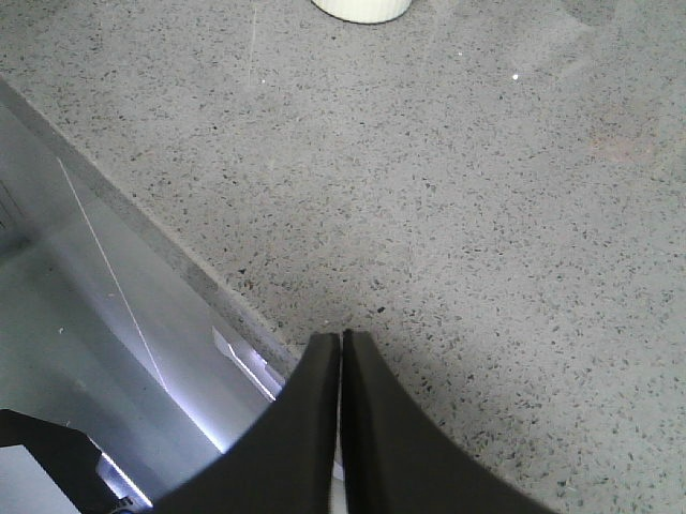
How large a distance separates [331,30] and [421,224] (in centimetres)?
15.9

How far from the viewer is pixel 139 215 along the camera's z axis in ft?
0.861

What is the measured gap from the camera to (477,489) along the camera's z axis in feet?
0.199

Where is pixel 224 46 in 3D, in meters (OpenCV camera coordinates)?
(-0.071, -0.122, 0.326)

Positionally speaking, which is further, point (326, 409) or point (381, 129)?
point (381, 129)

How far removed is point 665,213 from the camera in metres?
0.296

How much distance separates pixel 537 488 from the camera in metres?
0.209

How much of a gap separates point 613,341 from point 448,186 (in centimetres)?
11.0

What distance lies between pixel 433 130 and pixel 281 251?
0.403 ft

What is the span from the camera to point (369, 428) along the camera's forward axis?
76mm

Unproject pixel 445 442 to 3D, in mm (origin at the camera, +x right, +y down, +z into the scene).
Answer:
(15, 27, 73)

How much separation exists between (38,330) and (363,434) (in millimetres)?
1175

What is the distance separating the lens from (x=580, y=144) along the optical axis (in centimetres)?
31.8

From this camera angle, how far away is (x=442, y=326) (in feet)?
0.790

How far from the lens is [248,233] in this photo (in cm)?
25.6

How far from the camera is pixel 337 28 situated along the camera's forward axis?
0.350 meters

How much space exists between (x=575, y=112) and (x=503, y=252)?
0.416 ft

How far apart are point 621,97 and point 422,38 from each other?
0.135 m

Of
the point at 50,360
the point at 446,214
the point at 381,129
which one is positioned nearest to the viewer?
the point at 446,214

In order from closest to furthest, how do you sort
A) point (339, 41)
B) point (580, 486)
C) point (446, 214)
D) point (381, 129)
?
1. point (580, 486)
2. point (446, 214)
3. point (381, 129)
4. point (339, 41)

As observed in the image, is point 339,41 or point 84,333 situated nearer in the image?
point 339,41

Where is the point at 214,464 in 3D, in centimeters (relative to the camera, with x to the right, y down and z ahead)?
(-1.6, 2.8, 6.7)

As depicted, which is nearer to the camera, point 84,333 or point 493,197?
point 493,197
